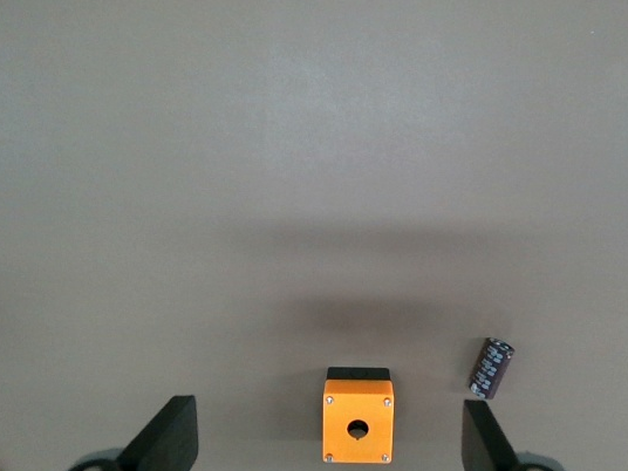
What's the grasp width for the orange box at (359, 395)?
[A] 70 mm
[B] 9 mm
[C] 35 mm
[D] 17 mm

A

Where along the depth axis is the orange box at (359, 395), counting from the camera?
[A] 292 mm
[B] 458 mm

B

